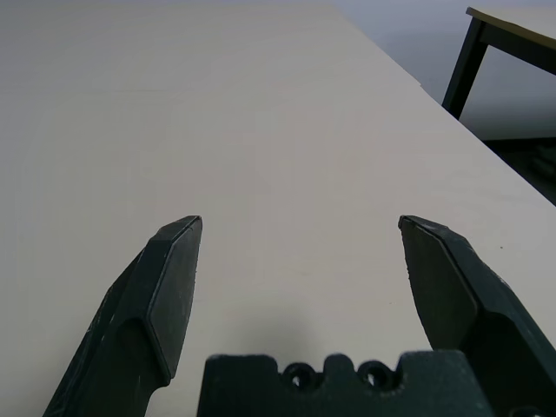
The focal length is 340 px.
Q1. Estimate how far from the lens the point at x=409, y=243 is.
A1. The depth is 11.8 cm.

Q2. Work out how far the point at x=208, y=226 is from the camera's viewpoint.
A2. Approximately 25.0 cm.

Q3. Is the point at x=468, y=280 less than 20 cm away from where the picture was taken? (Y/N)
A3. Y

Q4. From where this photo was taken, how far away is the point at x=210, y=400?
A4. Close to 5.6 cm.

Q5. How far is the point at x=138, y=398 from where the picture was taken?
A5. Depth: 7.5 cm.

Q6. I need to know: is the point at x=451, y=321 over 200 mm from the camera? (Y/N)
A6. N

